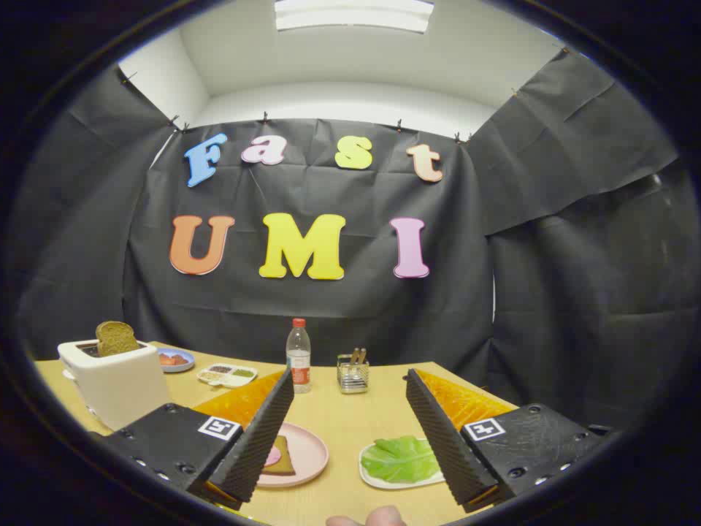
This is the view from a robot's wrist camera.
depth difference (the plain white wall @ (x=339, y=98) farther than the light wooden table @ (x=361, y=424))	32.8 inches
depth difference (the surface at (x=265, y=212) farther than the surface at (x=320, y=383))	15.6 inches
measured distance the surface at (x=244, y=288) to the light wooden table @ (x=361, y=424)	28.7 inches
3D distance between the surface at (x=312, y=355) and the plain white wall @ (x=339, y=98)	67.3 inches
the surface at (x=499, y=276) / the surface at (x=395, y=220) distance	22.8 inches
the surface at (x=395, y=220)/the surface at (x=244, y=288) farther from lens	The surface at (x=395, y=220)
